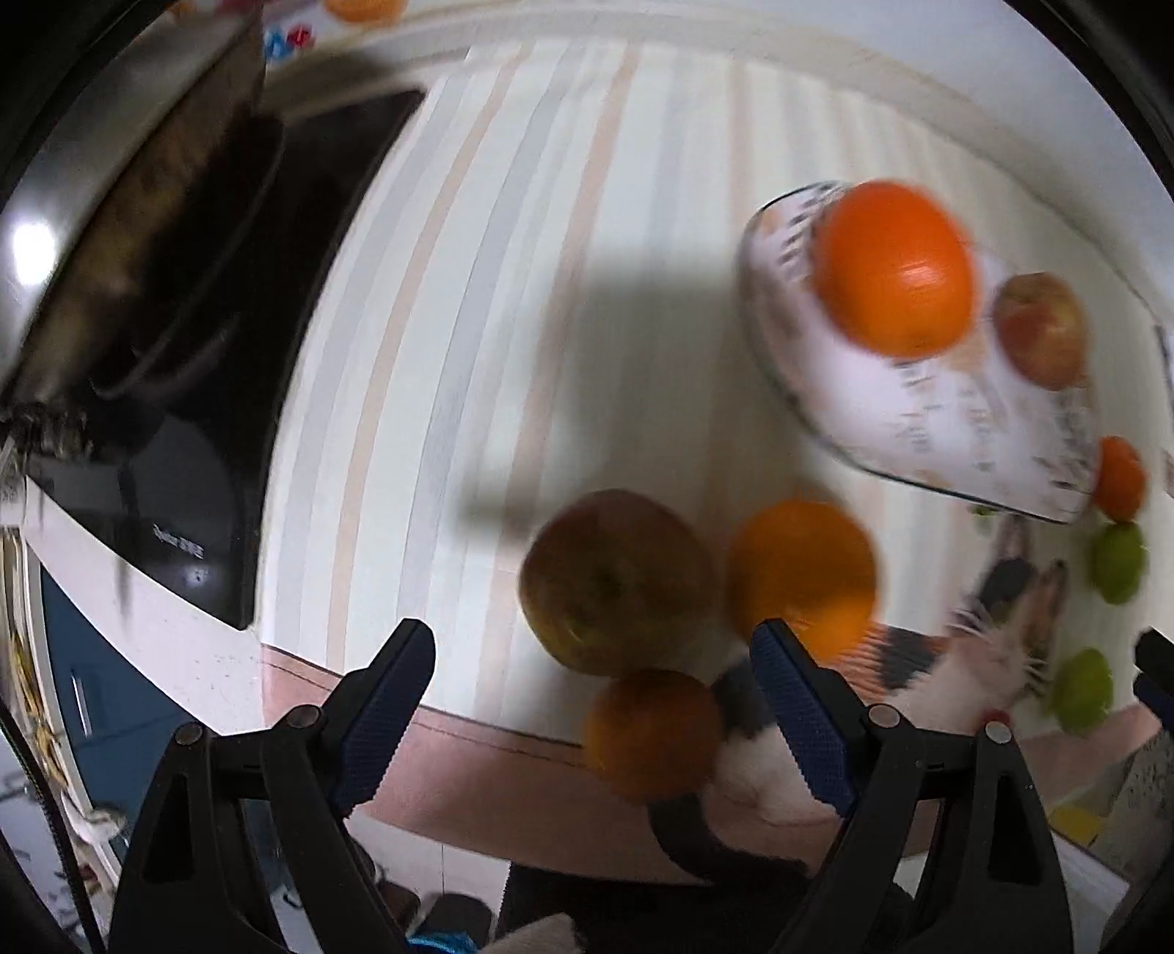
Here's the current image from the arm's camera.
> If the gripper traveled in a straight line from the camera to each object, which trip would be longer, the brownish apple or the black stovetop?
the black stovetop
> Scanning the photo from its left edge to its right, does the centre come before or after the patterned white plate at (946, 434)?
before
> In image terms, which way, right or left, should the gripper shift to go from the brownish apple over to the black stovetop?
left
> Would the camera flash's light be weaker by the time it reached the brownish apple than at the black stovetop?
no
> In this photo, which way should my eyes move to go from the brownish apple to the black stovetop, left or right?
left
